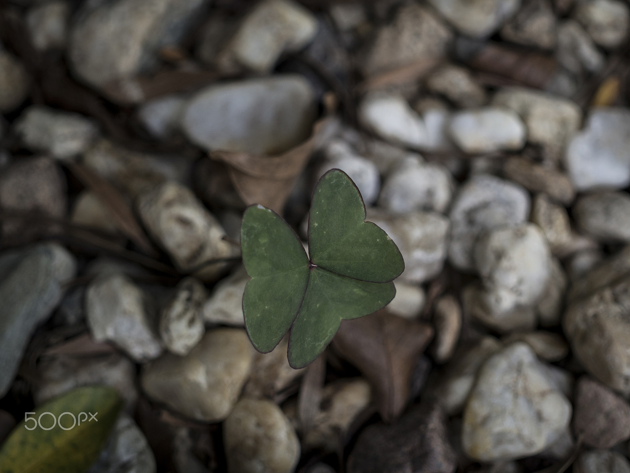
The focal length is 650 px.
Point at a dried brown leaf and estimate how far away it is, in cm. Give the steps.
Location: (385, 354)
Edge pixels: (370, 315), (404, 407)
Size in the image = sqrt((404 - 370)**2 + (407 - 315)**2) = 98 px
Physical size ~ 2.8 cm
Distance = focal length * physical size / size in the image = 650 * 2.8 / 98 = 18.6 cm
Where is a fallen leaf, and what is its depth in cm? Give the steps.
Location: (271, 170)
Edge pixels: (235, 188), (328, 135)
Size in the image = sqrt((328 - 235)**2 + (188 - 135)**2) = 107 px
Physical size ~ 3.1 cm
Distance = focal length * physical size / size in the image = 650 * 3.1 / 107 = 18.8 cm
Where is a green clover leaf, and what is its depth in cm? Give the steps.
Location: (316, 279)
Edge pixels: (258, 349), (364, 205)
Size in the image = sqrt((364 - 258)**2 + (349 - 205)**2) = 179 px
Physical size ~ 4.1 cm
Distance = focal length * physical size / size in the image = 650 * 4.1 / 179 = 14.9 cm
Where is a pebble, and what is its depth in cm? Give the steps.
Location: (251, 115)
Edge pixels: (181, 124), (314, 108)
Size in the image = sqrt((314 - 181)**2 + (124 - 108)**2) = 134 px
Physical size ~ 4.5 cm
Distance = focal length * physical size / size in the image = 650 * 4.5 / 134 = 21.8 cm
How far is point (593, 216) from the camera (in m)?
0.21
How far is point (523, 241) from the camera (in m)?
0.19
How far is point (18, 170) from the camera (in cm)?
21.2
